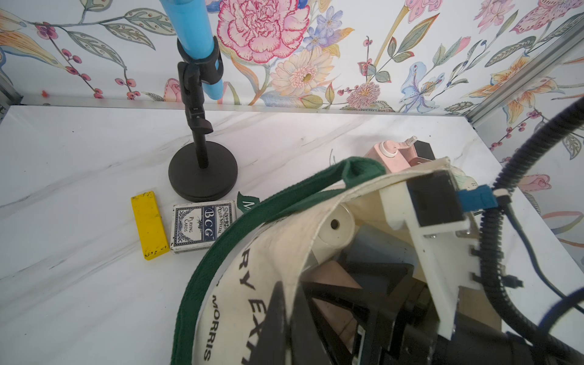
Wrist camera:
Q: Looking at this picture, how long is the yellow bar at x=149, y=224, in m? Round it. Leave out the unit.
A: 0.09
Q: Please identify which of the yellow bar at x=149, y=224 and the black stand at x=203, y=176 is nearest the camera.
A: yellow bar
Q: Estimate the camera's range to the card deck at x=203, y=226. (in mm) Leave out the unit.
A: 302
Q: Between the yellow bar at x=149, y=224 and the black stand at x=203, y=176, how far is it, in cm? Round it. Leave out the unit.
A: 10
